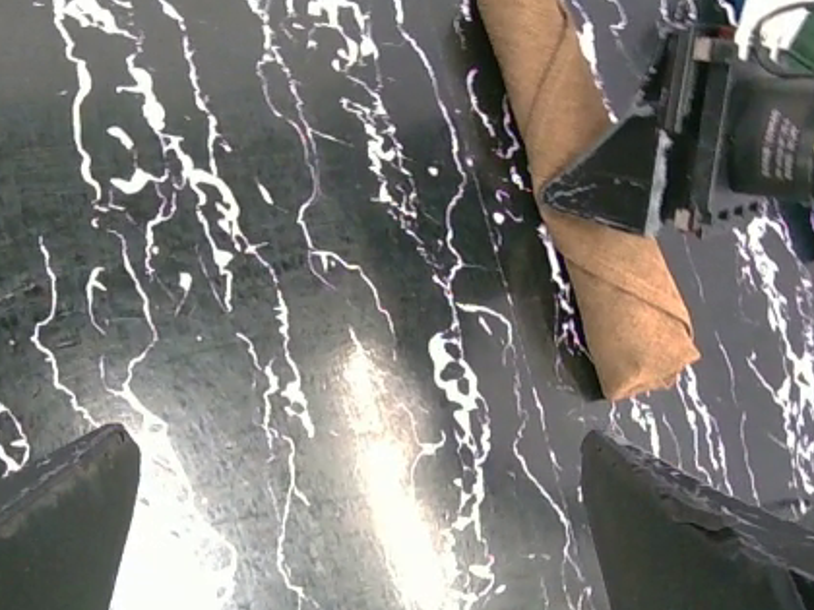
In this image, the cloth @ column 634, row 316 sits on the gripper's right.
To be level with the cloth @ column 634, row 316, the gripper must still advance 7.9 inches.
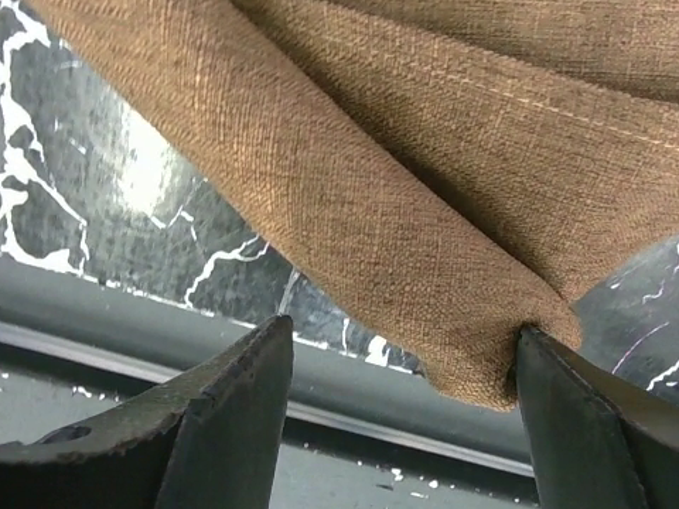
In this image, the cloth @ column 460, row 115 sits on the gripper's right.
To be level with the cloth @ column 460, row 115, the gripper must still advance 1.0 inches.
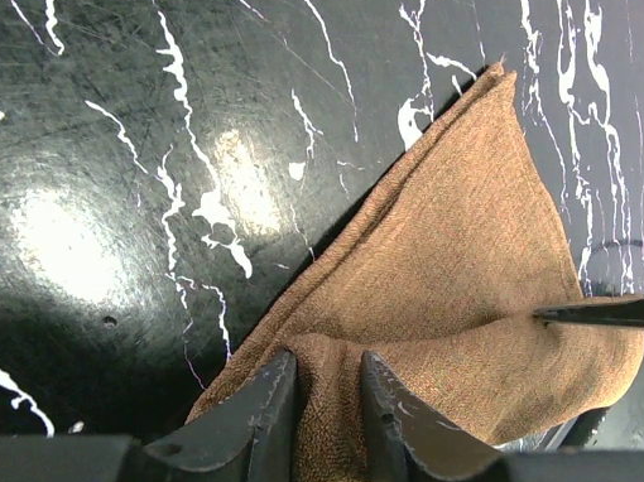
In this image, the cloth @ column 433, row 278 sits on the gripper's right.
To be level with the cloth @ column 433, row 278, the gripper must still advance 2.0 inches.
